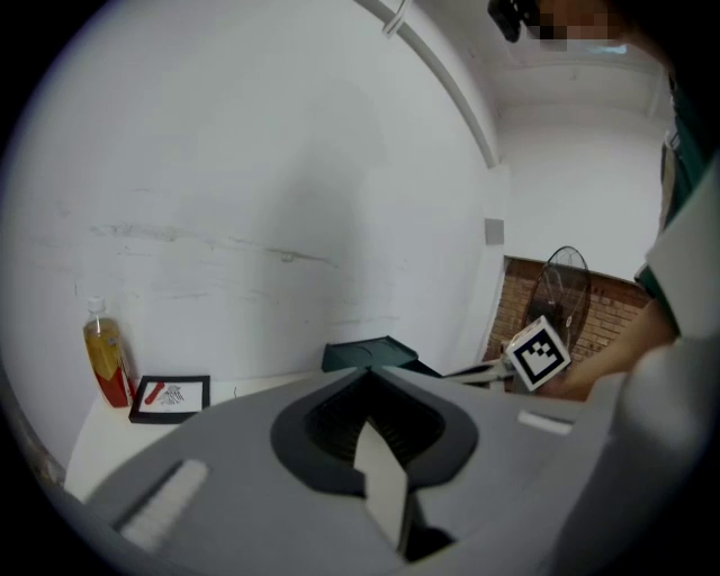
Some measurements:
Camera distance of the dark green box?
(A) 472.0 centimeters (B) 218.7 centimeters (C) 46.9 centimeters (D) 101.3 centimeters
(C) 46.9 centimeters
